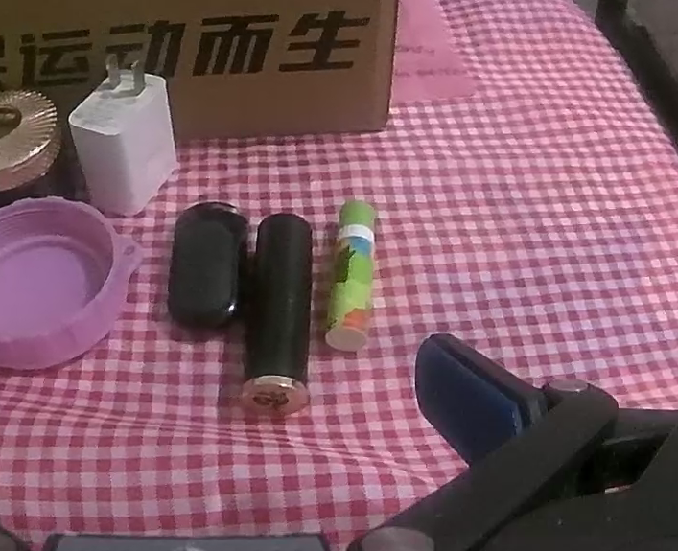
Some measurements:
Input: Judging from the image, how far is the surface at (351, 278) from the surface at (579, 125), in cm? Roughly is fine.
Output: roughly 17 centimeters
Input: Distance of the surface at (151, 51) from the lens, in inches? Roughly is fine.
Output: roughly 11 inches
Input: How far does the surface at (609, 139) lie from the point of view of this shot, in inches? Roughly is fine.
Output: roughly 14 inches
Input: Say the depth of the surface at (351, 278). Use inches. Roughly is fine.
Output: roughly 10 inches
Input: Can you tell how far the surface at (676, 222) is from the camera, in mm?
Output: roughly 310 millimeters
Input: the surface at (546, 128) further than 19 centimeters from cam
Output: yes
